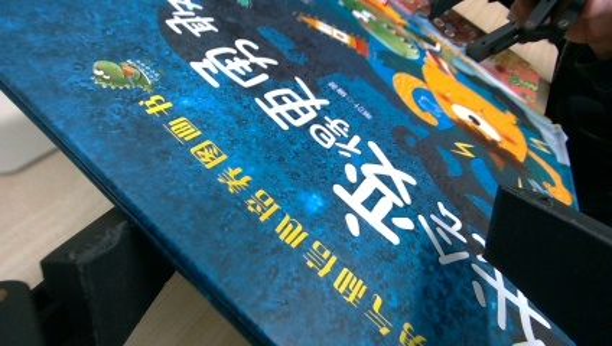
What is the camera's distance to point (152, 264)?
0.072 metres

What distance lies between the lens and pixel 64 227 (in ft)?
0.468

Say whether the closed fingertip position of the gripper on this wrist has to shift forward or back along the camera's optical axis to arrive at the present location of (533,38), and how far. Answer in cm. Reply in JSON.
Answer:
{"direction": "forward", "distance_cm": 14.2}

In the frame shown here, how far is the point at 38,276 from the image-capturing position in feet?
0.429

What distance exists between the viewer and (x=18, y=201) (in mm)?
142

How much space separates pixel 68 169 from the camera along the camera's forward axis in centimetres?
15.5

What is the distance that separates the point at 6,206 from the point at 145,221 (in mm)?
125

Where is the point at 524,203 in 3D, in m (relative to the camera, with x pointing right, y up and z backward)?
(0.052, -0.007, -0.074)

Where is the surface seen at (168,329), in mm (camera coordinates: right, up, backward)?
(-61, -69, -137)

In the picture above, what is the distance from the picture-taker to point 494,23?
0.438 metres

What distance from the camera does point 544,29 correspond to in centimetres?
25.0

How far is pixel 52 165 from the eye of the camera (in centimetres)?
15.4

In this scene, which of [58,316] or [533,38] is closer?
[58,316]

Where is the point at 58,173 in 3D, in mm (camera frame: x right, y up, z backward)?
(-122, 0, -153)

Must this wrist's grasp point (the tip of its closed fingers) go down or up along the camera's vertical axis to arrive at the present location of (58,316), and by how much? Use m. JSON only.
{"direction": "down", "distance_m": 0.016}

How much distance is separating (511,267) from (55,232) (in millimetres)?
176

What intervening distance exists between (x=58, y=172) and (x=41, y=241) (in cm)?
3.5

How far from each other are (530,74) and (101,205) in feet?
1.256

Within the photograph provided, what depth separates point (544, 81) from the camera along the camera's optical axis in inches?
15.24

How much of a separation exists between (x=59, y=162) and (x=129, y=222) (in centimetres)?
12.6

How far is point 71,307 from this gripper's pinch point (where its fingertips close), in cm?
8.0
